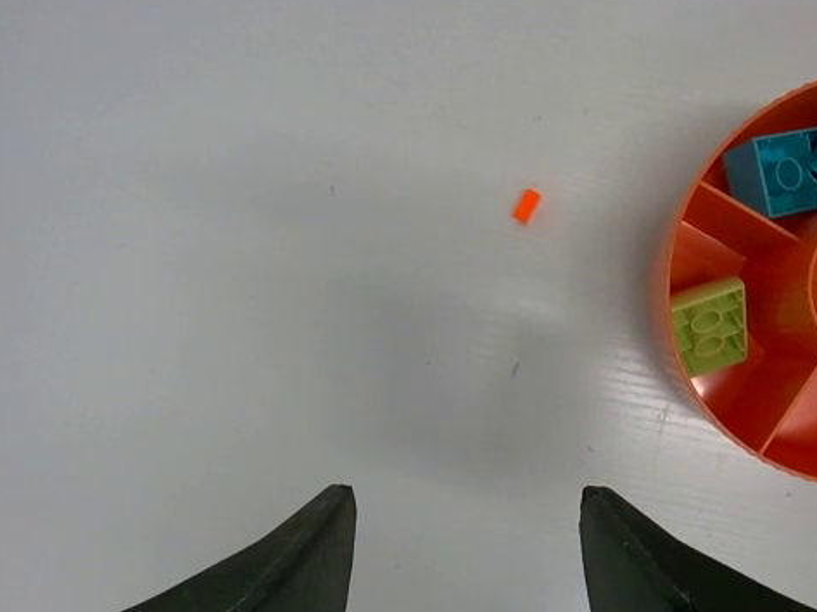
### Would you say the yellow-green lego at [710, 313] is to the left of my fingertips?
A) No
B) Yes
A)

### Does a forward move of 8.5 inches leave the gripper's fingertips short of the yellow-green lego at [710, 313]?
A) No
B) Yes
A)

